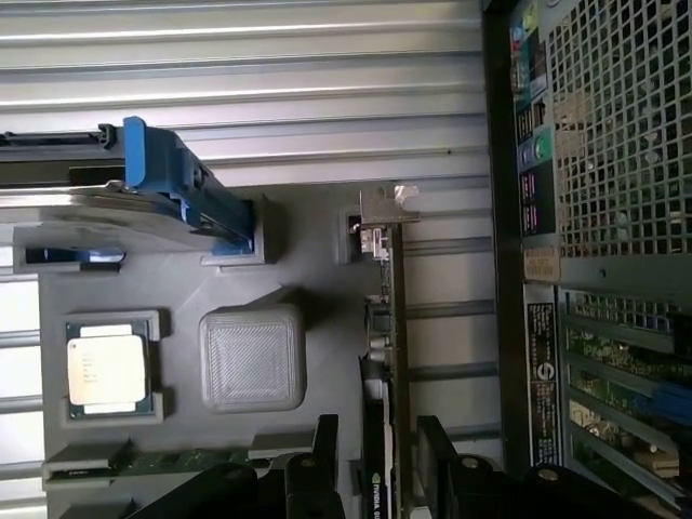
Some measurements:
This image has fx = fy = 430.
Would the square silver chip at pixel (106, 368) appear on the left or right if this photo were shown mirrored?
=> right
Suppose the square silver chip at pixel (106, 368) and the grey ribbed block at pixel (252, 357) were shifted, keeping their distances from the camera, so it looked straight through both. Which would be at the back, the square silver chip at pixel (106, 368) or the grey ribbed block at pixel (252, 357)?
=> the square silver chip
Suppose scene points in front of the lens get negative z values. Which object's z is the maximum of the two, the grey ribbed block at pixel (252, 357) or the square silver chip at pixel (106, 368)?
=> the grey ribbed block
Which side of the square silver chip at pixel (106, 368), right or left from the camera's view, is farther from the grey ribbed block at pixel (252, 357) for a hand to reach in?
=> left
